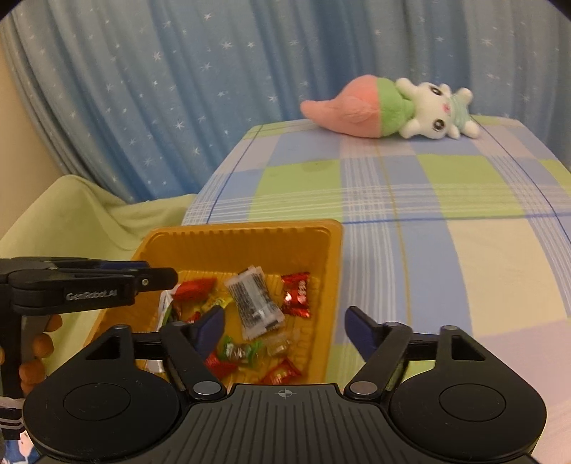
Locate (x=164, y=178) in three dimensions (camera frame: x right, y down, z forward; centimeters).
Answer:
(-51.2, -29.0, 103.1)

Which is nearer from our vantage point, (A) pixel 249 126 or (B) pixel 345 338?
(B) pixel 345 338

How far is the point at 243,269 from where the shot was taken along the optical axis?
1.106 feet

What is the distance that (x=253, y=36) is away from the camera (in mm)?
550

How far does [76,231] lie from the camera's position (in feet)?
2.85

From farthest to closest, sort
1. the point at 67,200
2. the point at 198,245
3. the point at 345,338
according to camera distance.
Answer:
the point at 67,200 → the point at 198,245 → the point at 345,338

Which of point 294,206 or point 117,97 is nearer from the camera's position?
point 294,206

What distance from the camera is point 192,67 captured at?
64.4cm

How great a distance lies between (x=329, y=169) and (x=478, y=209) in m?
0.27

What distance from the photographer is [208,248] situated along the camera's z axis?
1.100ft

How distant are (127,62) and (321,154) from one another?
79.3 cm

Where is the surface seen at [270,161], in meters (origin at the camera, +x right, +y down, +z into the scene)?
(-0.029, -0.176, 0.533)

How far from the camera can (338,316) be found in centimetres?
27.2

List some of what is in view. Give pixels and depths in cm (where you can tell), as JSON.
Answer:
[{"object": "shiny red candy", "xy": [296, 294], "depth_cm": 28.3}, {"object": "clear-and-white wrapped bar", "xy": [253, 303]}]

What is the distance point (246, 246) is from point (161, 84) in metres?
0.72

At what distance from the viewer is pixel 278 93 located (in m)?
0.68

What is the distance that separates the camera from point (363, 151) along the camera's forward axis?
481 mm

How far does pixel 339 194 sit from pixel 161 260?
0.29 m
